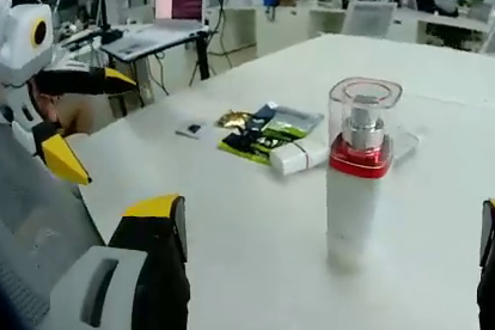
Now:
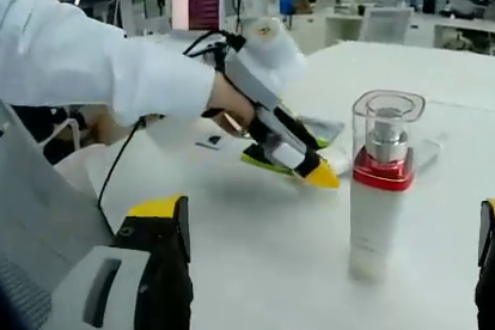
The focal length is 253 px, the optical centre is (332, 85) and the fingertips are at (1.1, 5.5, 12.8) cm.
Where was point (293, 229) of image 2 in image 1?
[272, 219]
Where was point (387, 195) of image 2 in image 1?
[363, 182]
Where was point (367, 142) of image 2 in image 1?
[344, 129]
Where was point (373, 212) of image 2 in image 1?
[349, 199]
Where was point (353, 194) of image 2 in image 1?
[329, 182]
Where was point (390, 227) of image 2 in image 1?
[366, 215]
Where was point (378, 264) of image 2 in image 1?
[355, 253]
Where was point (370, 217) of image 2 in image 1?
[346, 204]
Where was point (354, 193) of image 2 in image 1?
[330, 180]
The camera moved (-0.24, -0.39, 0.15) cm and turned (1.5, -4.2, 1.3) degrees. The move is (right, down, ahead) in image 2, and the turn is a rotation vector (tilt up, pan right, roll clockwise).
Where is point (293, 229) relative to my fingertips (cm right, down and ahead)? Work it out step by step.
In image 1: (272, 219)
Lens distortion: too large to triangulate
Depth by eye ≈ 23.9 cm
Right of the camera ≈ -4.3 cm
Down from the camera ≈ 15.6 cm
From the fingertips = (right, down, depth) − fingertips = (-4.3, 15.6, 23.9) − (1.1, 5.5, 12.8) = (-5.4, 10.1, 11.1) cm
Between the fingers? no
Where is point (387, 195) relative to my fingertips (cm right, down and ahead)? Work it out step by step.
In image 1: (363, 182)
Lens distortion: too large to triangulate
Depth by eye ≈ 13.8 cm
Right of the camera ≈ 3.3 cm
Down from the camera ≈ 6.6 cm
From the fingertips = (right, down, depth) − fingertips = (3.3, 6.6, 13.8) − (1.1, 5.5, 12.8) = (2.2, 1.1, 1.0) cm
Between the fingers? maybe
